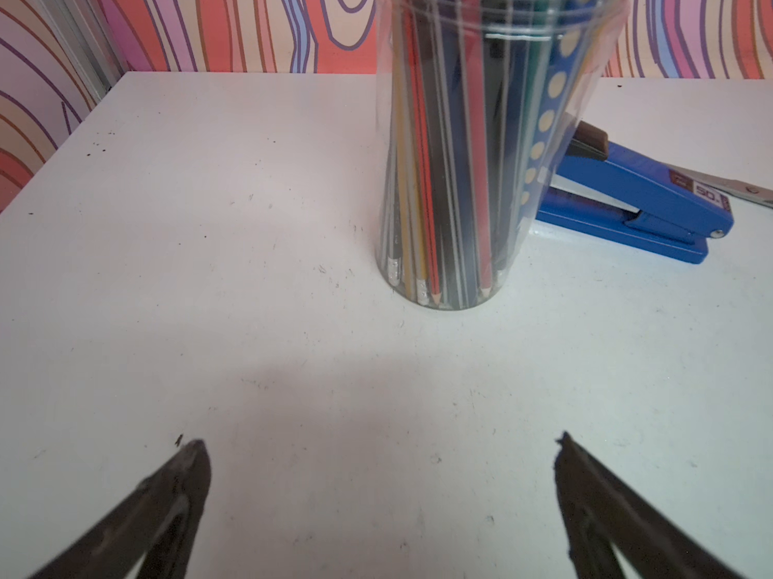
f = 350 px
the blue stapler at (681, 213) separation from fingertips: 0.231 m.
